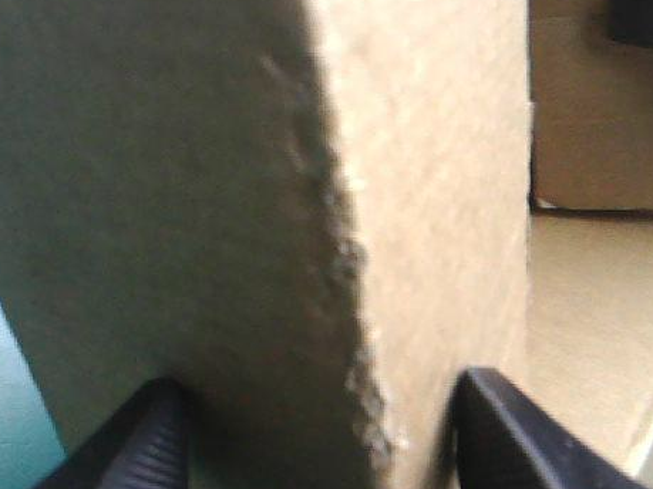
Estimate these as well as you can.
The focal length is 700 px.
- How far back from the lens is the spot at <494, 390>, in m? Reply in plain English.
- Around 0.106 metres.
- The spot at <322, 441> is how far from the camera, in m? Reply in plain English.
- About 0.097 metres.
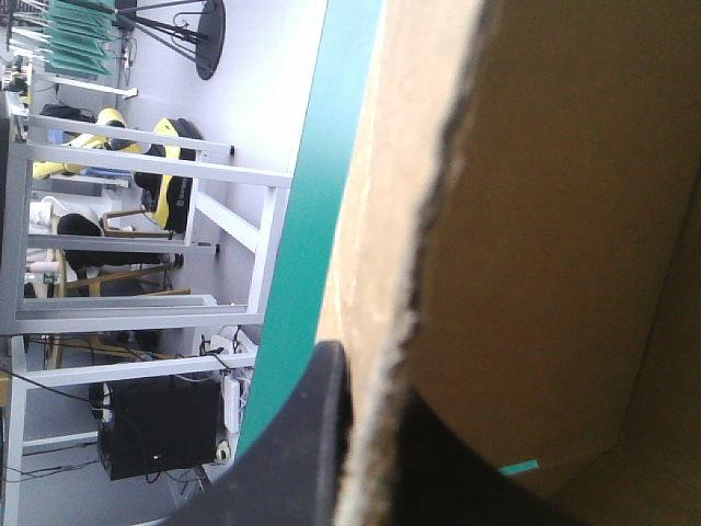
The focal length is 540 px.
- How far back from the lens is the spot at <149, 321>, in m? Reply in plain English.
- Around 1.698 metres.
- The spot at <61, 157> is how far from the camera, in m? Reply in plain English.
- About 1.399 metres.
